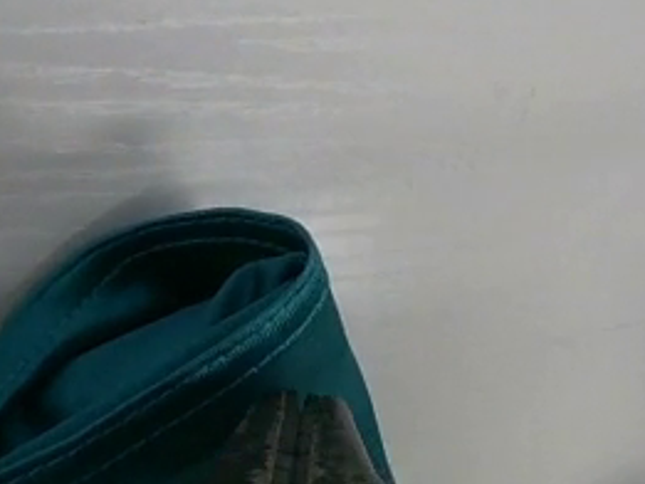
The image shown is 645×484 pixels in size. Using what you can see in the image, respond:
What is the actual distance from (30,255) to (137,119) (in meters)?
0.03

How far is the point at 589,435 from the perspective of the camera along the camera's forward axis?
0.26 m

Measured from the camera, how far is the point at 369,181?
0.19 meters

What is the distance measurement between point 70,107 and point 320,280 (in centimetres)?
4.9

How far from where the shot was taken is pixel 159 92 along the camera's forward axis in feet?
0.53

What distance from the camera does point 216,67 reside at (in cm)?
16.7

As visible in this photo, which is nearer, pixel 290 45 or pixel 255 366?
pixel 255 366

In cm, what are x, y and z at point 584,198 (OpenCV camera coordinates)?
(6.2, -1.0, 22.9)

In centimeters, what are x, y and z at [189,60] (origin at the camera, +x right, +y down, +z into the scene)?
(-2.2, -3.0, 16.4)

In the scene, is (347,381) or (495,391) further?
(495,391)

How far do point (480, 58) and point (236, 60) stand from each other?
5.6cm

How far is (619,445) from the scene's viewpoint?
0.27m

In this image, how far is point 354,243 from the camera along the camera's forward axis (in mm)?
195

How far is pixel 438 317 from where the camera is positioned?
0.21 m

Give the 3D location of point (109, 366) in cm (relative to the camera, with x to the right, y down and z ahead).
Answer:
(-3.3, 1.9, 15.0)

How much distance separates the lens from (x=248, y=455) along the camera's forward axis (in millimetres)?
112

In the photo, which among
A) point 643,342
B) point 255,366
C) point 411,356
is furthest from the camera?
point 643,342

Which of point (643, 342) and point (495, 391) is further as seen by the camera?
point (643, 342)

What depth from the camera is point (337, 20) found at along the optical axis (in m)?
0.18

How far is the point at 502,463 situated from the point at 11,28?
162 mm

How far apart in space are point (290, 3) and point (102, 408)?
78 mm

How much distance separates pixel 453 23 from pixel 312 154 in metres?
0.04

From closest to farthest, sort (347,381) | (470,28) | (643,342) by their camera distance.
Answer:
(347,381)
(470,28)
(643,342)
